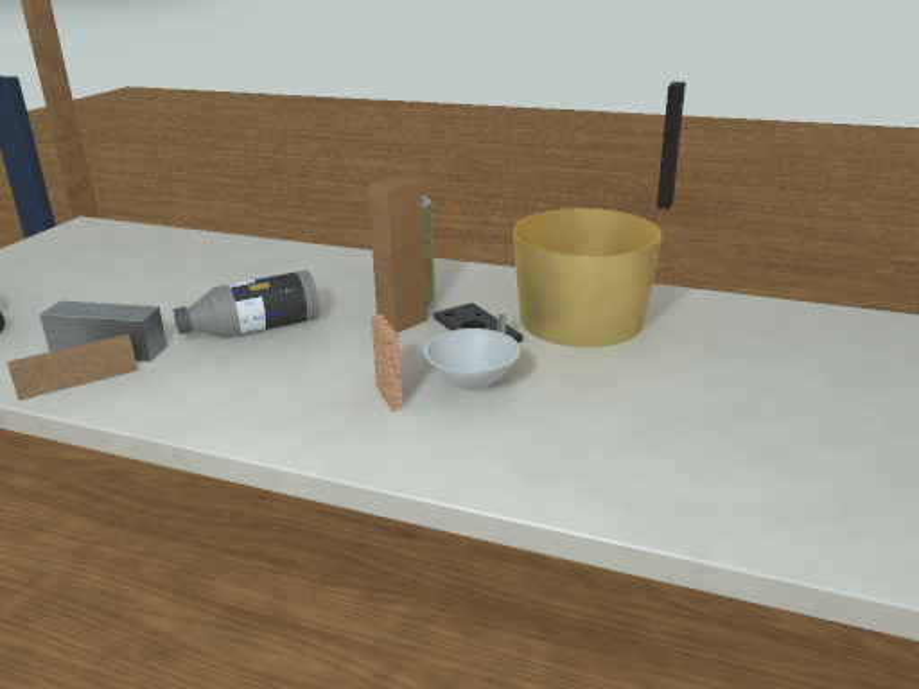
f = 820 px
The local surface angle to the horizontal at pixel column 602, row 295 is 85 deg.
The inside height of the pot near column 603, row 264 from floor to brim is 10.9 cm.
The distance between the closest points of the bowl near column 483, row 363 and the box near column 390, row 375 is 3.5 cm.
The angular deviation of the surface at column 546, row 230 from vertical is 4 deg.
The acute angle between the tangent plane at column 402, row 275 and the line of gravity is 0 deg.
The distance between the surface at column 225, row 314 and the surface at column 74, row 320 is 16.1 cm.
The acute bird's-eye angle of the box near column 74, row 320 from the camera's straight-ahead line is 79 deg.
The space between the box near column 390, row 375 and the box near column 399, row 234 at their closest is 12.1 cm.
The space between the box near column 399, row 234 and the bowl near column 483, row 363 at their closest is 9.7 cm.
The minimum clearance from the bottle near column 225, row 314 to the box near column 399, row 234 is 6.7 cm.
